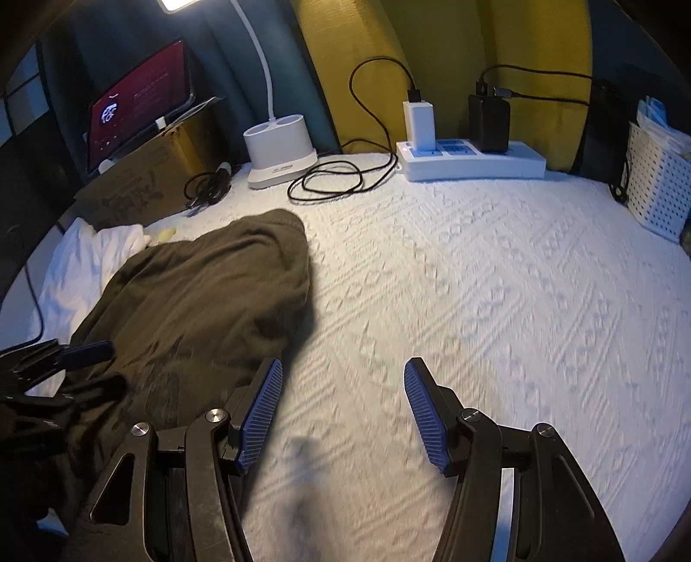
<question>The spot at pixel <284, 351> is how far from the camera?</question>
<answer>It's about 6.8 inches away.</answer>
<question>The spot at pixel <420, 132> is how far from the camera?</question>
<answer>It's about 10.2 inches away.</answer>
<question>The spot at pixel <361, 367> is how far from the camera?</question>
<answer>It's about 6.2 inches away.</answer>
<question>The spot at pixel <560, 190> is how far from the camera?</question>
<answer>It's about 9.3 inches away.</answer>
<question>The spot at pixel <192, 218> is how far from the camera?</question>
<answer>It's about 12.8 inches away.</answer>
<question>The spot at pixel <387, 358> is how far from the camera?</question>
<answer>It's about 6.2 inches away.</answer>
